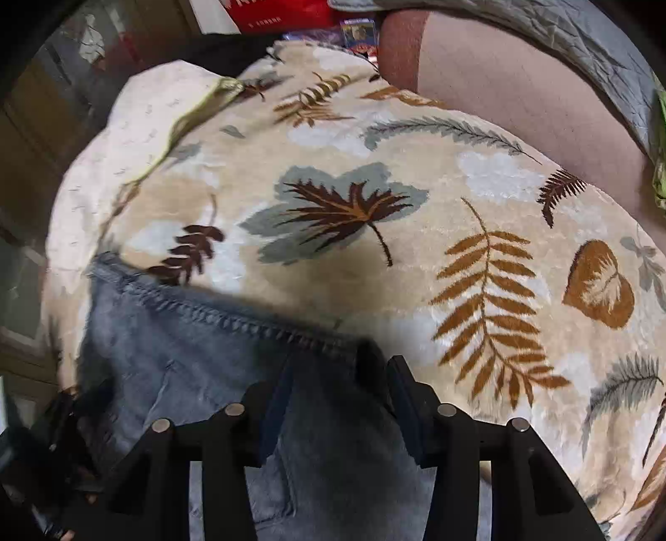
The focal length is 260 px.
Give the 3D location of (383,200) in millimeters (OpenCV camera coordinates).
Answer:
(46, -66, 230)

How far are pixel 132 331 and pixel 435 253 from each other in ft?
0.867

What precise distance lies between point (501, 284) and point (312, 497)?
0.223 meters

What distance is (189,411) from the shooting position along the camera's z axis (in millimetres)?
142

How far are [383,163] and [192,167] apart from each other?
0.695 feet

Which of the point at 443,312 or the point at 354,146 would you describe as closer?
the point at 443,312

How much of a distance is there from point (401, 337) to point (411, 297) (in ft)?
0.107

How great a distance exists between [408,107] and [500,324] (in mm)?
314

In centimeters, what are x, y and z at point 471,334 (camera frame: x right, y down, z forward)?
(10.6, 4.7, 17.3)

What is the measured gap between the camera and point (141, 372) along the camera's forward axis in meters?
0.153

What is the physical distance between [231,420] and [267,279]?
0.484ft

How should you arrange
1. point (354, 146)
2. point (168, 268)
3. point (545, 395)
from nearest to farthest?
point (545, 395)
point (168, 268)
point (354, 146)

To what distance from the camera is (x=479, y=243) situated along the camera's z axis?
0.205 meters

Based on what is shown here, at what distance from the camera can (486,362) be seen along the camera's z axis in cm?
16.1

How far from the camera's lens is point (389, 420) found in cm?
13.9

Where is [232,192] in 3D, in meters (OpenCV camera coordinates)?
(-0.110, -0.087, 0.259)

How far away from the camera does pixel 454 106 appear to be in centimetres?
33.3

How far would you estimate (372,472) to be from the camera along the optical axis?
0.410 ft

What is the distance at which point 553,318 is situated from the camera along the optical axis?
166 millimetres

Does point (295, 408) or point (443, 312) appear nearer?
point (295, 408)

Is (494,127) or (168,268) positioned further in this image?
(494,127)

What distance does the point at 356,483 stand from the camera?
0.404 ft

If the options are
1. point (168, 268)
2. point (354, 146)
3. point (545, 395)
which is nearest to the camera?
point (545, 395)
